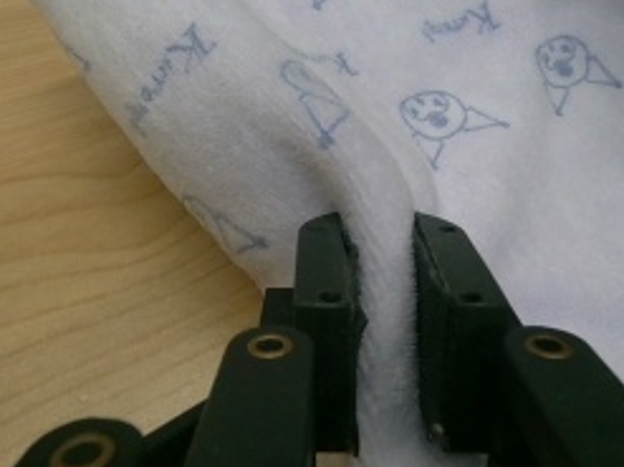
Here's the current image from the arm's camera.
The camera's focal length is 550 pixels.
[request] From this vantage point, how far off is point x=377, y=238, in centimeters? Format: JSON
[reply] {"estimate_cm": 9.8}
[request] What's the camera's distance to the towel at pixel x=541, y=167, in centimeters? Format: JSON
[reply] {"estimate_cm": 15.6}
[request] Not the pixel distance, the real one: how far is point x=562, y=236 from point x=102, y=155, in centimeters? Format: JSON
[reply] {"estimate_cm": 13.4}
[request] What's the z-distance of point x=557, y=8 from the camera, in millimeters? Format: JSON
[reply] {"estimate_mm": 175}
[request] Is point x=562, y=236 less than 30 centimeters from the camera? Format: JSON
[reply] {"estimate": true}
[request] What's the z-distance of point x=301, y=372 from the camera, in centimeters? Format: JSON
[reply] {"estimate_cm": 6.6}
